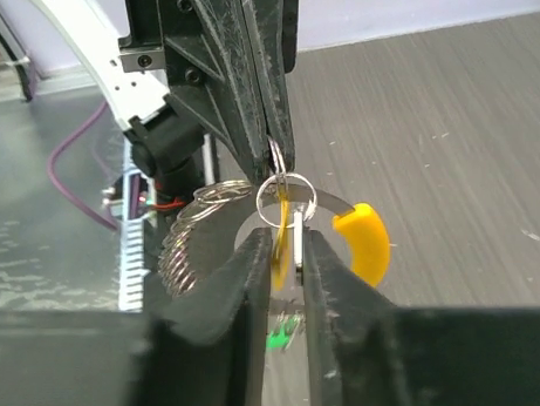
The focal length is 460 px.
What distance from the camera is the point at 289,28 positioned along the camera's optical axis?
0.204 m

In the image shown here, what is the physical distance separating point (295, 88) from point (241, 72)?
611mm

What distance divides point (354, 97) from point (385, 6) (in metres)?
0.227

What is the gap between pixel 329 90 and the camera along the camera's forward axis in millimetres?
732

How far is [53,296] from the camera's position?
57.5cm

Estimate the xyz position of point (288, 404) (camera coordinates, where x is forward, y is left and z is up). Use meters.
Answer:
(0.479, -0.020, -0.206)

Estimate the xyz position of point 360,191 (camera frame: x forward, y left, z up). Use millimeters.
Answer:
(617, -122, 15)

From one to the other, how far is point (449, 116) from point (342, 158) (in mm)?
181

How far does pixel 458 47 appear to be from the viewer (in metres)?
0.763

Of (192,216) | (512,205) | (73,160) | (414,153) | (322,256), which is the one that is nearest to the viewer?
(322,256)

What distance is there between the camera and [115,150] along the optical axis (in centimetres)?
70.0

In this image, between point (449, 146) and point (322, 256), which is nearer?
point (322, 256)

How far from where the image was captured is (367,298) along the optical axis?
8.8cm

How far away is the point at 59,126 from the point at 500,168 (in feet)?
2.206

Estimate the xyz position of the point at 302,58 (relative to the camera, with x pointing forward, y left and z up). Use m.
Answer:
(0.785, -0.057, 0.251)

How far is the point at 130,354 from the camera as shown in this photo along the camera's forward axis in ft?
0.115

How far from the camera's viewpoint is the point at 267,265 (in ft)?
0.428

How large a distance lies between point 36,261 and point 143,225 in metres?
0.140

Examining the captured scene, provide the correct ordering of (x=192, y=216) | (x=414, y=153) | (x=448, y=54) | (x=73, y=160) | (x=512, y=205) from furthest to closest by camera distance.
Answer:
(x=448, y=54), (x=73, y=160), (x=414, y=153), (x=512, y=205), (x=192, y=216)

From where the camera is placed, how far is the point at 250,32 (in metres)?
0.152

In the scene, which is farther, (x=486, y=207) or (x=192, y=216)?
(x=486, y=207)

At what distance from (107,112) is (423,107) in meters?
0.503

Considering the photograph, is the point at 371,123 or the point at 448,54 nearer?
the point at 371,123
